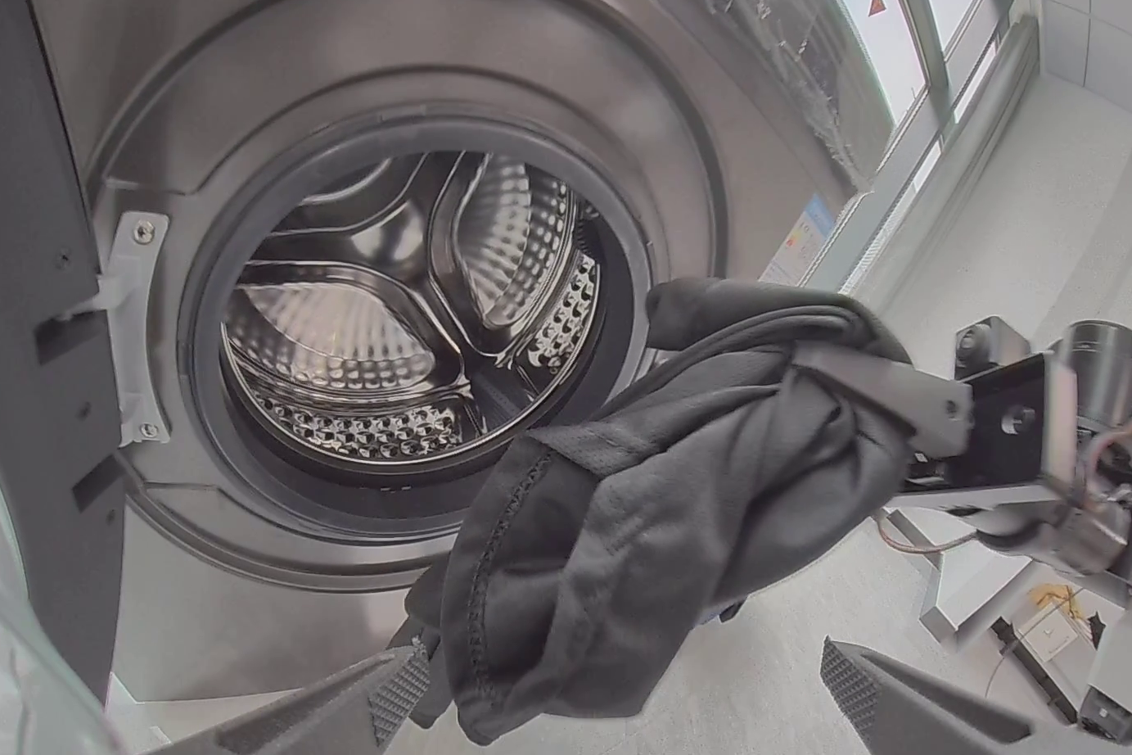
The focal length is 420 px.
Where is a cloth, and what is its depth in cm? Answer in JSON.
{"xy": [608, 535], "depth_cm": 11.8}
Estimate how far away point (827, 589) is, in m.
1.285
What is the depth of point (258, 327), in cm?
38.9
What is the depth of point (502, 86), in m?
0.168
